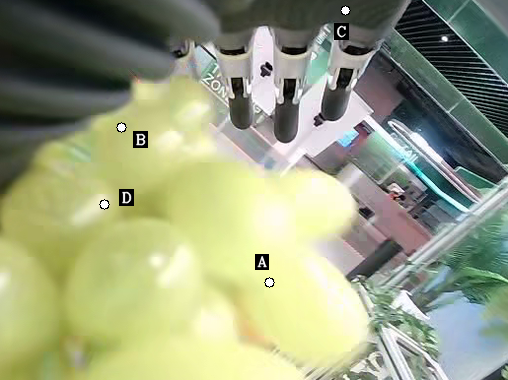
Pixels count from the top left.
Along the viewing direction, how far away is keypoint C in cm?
roughly 7.9 cm

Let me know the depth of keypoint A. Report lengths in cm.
roughly 6.5 cm

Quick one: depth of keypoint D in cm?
roughly 6.4 cm

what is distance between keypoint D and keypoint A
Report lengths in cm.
roughly 3.8 cm

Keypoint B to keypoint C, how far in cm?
roughly 6.1 cm

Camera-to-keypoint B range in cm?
roughly 6.9 cm

